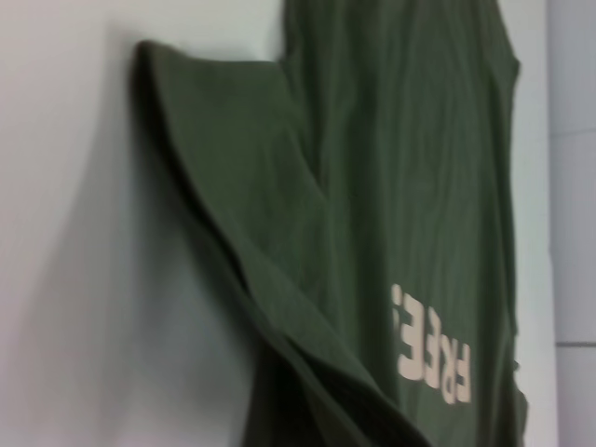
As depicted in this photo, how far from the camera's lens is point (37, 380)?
0.15m

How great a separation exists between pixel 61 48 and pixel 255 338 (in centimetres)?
12.6

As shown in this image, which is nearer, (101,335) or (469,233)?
(101,335)

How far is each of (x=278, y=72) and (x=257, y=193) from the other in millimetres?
59

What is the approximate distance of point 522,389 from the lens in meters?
0.65

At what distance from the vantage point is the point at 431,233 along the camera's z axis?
16.48 inches

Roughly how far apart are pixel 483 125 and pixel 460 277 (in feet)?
0.61

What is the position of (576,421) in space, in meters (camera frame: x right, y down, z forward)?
(0.417, 0.284, 0.837)

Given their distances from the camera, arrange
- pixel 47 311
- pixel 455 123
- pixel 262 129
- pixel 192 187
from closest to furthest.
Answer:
1. pixel 47 311
2. pixel 192 187
3. pixel 262 129
4. pixel 455 123

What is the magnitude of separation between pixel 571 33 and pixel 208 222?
42.59 inches

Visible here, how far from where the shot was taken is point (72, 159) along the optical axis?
162 millimetres

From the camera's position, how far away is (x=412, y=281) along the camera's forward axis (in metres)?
0.38

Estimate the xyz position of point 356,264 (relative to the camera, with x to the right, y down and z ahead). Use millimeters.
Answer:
(32, 19, 281)

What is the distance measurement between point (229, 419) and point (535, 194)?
74.3 centimetres

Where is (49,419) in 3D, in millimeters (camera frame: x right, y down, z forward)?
(-63, 50, 149)

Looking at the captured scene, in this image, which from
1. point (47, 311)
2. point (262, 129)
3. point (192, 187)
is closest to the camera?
point (47, 311)

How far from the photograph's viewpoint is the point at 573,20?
42.00 inches

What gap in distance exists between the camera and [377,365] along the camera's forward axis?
0.29 meters

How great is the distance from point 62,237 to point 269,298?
8.6cm

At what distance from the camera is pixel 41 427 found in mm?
147

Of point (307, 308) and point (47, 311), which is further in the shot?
point (307, 308)

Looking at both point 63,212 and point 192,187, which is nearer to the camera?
point 63,212

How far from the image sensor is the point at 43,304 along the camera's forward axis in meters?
0.15
